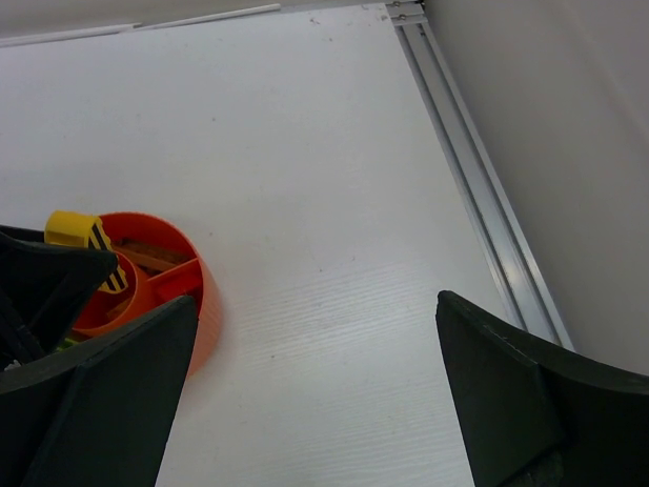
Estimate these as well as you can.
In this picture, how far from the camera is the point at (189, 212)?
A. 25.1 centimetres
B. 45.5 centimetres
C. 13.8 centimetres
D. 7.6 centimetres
B.
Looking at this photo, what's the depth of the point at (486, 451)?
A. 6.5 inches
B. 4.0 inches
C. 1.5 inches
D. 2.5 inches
B.
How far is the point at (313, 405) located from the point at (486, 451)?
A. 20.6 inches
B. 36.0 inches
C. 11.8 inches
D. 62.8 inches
C.
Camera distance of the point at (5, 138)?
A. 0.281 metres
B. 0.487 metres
B.
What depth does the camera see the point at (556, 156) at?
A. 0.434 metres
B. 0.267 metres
A.
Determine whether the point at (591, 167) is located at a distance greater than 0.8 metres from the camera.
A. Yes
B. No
B.
